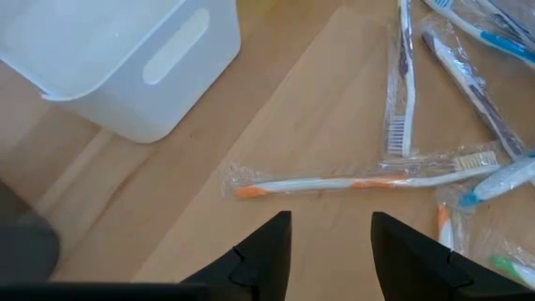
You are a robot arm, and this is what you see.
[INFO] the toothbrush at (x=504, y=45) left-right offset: right: 15 cm
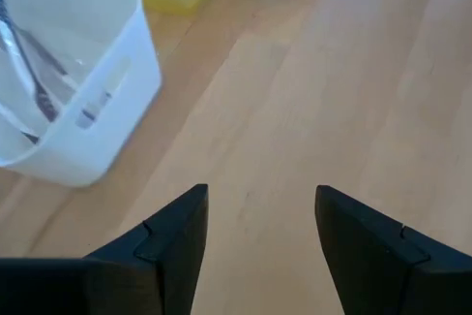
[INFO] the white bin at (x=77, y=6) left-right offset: left: 13 cm
